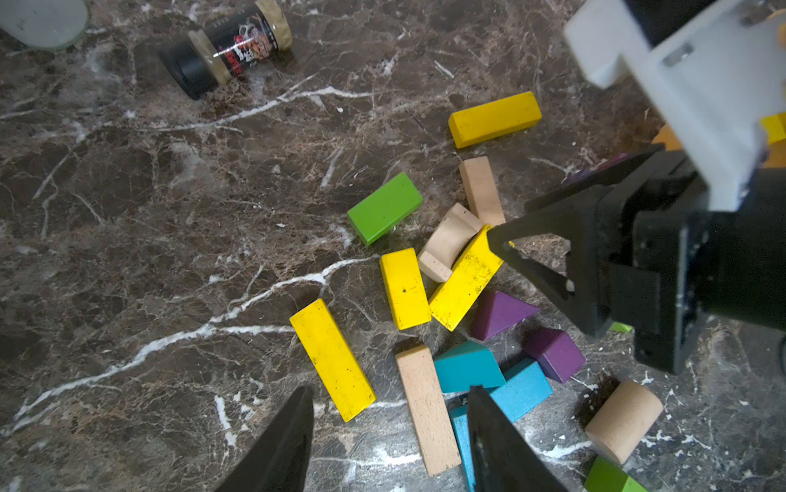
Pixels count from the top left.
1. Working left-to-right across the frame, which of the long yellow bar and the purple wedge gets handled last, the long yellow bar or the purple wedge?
the purple wedge
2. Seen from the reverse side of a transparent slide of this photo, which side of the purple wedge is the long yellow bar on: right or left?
right
